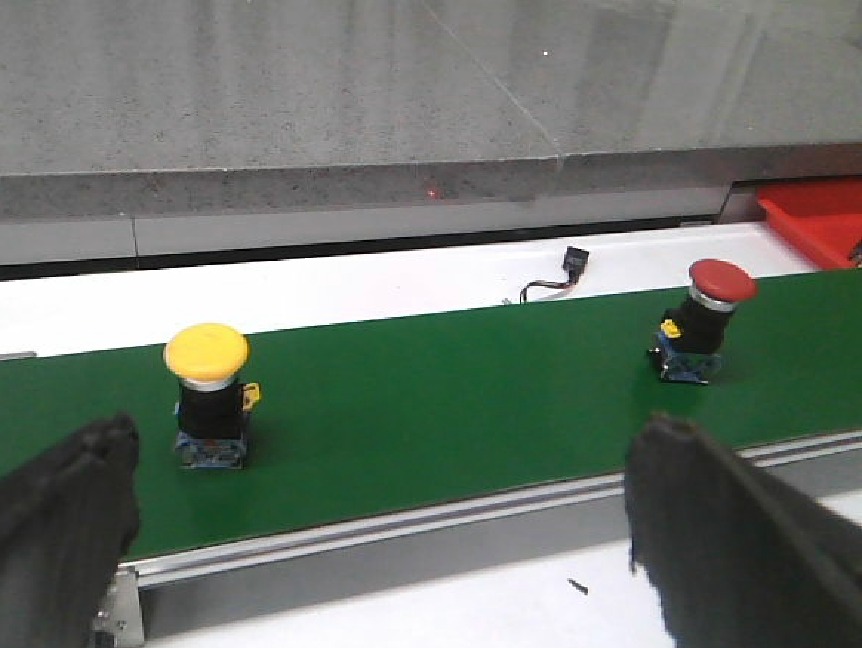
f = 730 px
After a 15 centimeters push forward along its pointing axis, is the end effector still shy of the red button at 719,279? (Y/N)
Y.
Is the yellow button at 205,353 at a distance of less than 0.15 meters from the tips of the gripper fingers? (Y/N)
N.
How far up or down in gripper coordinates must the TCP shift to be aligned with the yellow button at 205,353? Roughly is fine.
Down by 3 inches.
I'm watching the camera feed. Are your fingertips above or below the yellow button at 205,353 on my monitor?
Below.
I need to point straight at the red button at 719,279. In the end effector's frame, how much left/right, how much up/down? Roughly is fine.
Right by 8 inches, down by 3 inches.
